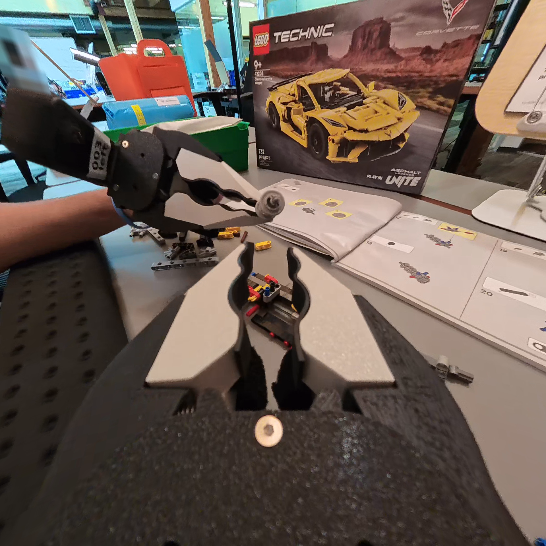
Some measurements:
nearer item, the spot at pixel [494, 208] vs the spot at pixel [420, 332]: spot at pixel [420, 332]
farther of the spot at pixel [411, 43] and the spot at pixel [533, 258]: spot at pixel [411, 43]
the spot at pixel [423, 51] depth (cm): 33
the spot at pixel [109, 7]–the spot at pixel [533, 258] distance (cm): 787
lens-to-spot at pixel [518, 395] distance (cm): 17
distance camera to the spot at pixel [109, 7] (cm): 468
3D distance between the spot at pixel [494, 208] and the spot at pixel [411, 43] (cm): 28
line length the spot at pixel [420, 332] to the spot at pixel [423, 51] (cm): 40
